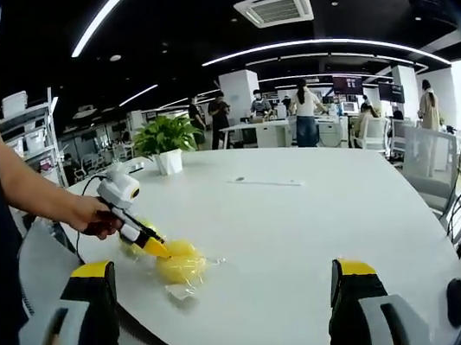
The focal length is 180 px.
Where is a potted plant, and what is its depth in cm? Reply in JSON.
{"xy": [163, 139], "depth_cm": 86.2}
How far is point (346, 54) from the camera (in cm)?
314.3
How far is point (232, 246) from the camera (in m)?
0.363
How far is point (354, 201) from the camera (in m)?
0.433
